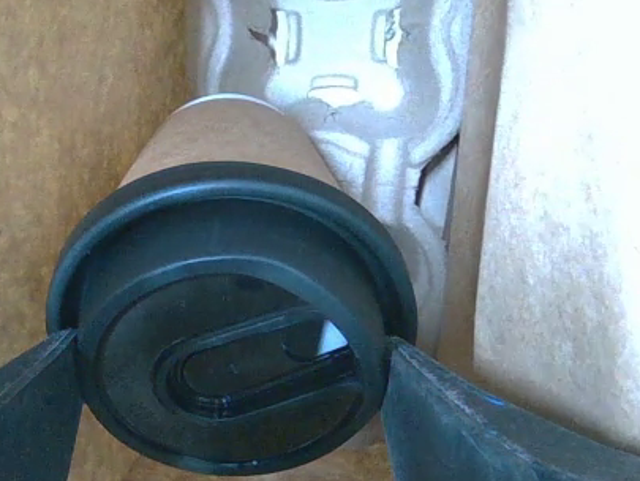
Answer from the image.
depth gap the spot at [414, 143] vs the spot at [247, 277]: 8.2 centimeters
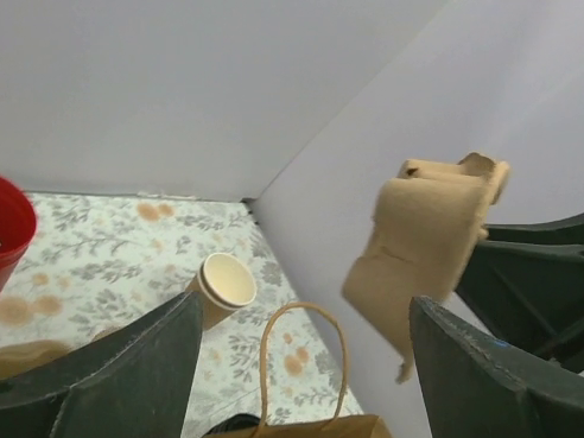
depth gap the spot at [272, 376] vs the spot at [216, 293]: 11.1 centimeters
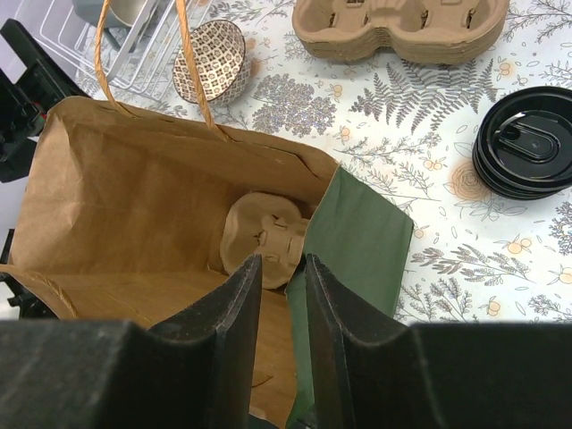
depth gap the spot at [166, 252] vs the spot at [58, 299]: 13.6 centimeters
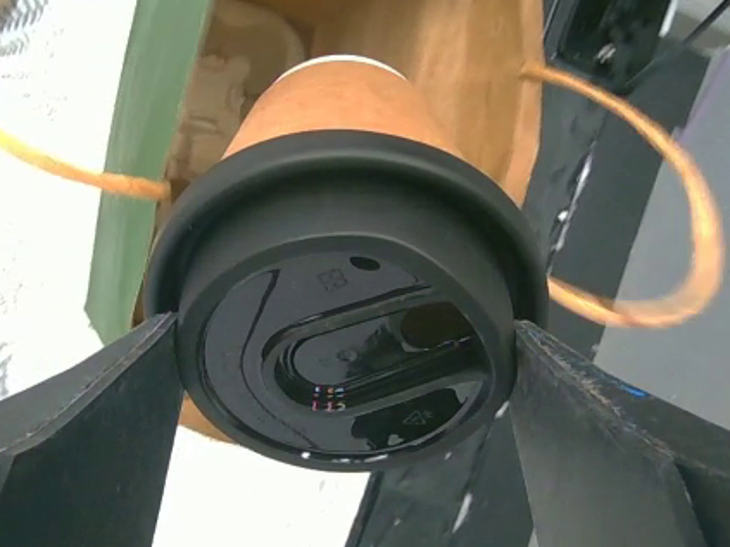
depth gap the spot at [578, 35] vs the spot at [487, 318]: 38.2 centimeters
